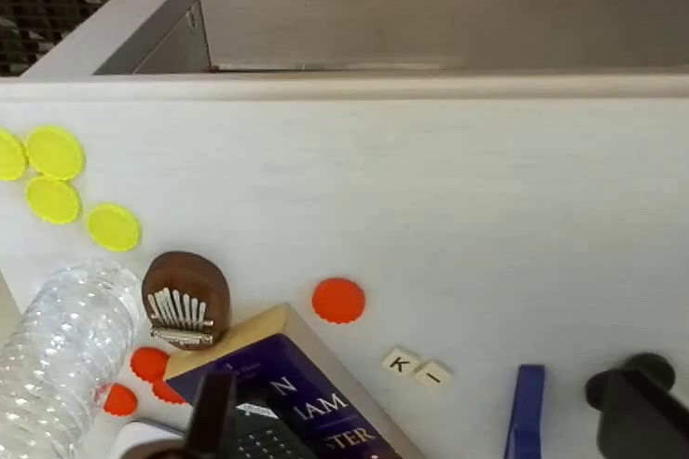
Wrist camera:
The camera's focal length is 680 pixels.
- Check whether the width of the orange disc at (337, 301) is under 20mm.
- Nope.
- Depth of the orange disc at (337, 301) from the viewer? Tell me briefly.
- Maybe 417mm.
